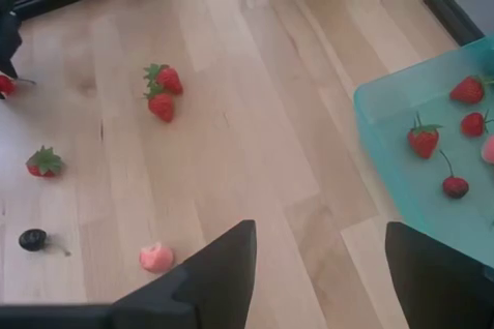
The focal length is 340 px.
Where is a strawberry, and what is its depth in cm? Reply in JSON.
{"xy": [44, 165], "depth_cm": 41.0}
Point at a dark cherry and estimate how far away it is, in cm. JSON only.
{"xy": [32, 238], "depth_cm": 37.9}
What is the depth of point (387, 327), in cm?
31.3
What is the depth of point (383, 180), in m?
0.373
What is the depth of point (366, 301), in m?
0.325
